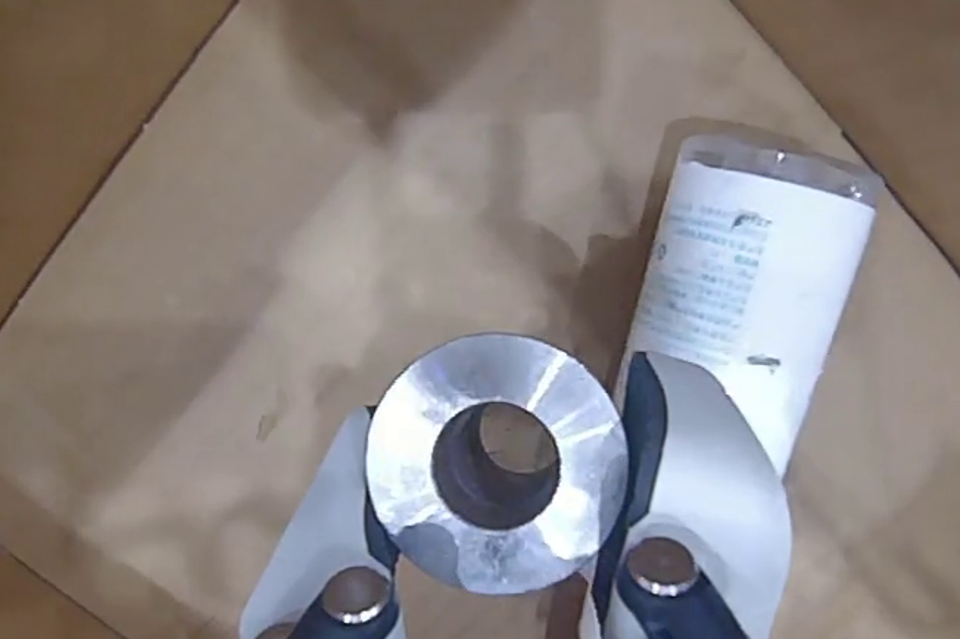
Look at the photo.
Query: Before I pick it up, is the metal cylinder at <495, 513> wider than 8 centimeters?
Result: No
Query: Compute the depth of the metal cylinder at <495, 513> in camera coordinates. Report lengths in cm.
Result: 10.2
